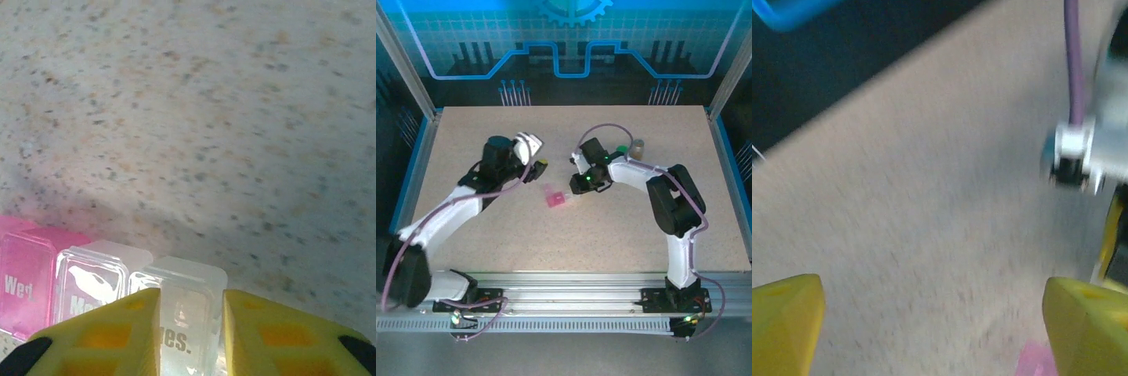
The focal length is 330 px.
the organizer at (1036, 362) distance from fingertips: 0.218 m.
